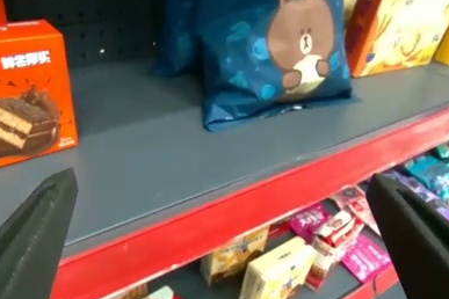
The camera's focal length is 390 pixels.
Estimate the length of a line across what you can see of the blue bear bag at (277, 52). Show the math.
Actual size ≈ 15.0 cm
Opposite edges: (204, 59), (342, 47)
Size in pixels = √((342 - 204)² + (59 - 47)²) = 139 px
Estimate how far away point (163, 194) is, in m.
0.311
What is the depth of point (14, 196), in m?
0.300
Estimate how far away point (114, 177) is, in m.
0.326
